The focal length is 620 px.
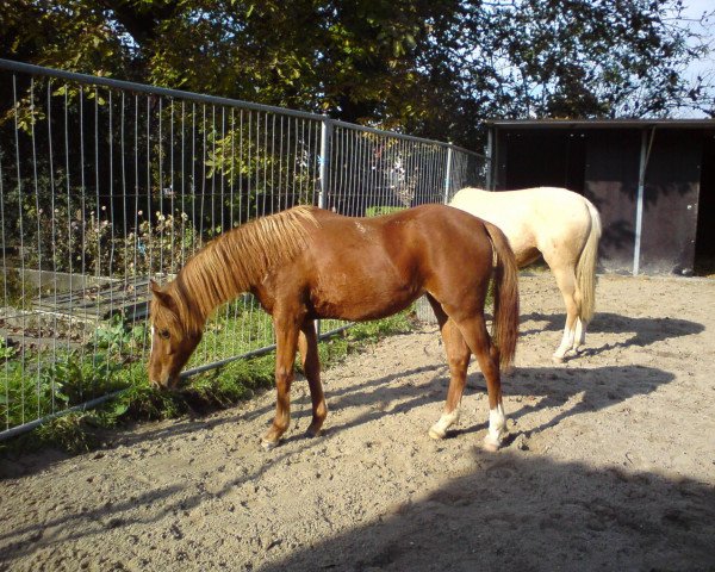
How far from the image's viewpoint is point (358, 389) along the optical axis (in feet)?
16.6

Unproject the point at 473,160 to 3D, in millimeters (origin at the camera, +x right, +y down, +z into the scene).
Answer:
(2036, -2203, 10812)

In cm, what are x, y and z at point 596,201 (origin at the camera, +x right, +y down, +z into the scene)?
(489, -172, 1262)

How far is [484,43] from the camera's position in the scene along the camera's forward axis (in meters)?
17.1

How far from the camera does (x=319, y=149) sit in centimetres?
607

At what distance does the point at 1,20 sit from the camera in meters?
8.96

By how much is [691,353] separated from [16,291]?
684cm

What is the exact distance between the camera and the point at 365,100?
11.4 m

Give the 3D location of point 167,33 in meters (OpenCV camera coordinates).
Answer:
(-2.91, -3.86, 9.46)

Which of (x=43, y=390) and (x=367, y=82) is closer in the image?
(x=43, y=390)

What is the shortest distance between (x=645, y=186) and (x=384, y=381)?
30.7ft

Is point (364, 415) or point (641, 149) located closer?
point (364, 415)

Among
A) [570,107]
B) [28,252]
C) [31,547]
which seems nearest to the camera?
[31,547]

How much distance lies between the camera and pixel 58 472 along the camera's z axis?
335 centimetres

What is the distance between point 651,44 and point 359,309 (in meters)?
17.1

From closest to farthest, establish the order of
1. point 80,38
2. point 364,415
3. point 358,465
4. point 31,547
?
point 31,547 < point 358,465 < point 364,415 < point 80,38

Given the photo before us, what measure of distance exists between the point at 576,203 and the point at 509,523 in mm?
4467

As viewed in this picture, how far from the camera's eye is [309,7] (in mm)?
9953

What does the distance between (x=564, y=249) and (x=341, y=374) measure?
2778 mm

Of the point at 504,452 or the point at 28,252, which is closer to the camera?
the point at 504,452

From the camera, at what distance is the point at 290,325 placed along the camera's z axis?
3.76 metres

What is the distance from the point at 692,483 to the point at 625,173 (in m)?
10.2

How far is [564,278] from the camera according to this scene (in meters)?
6.51
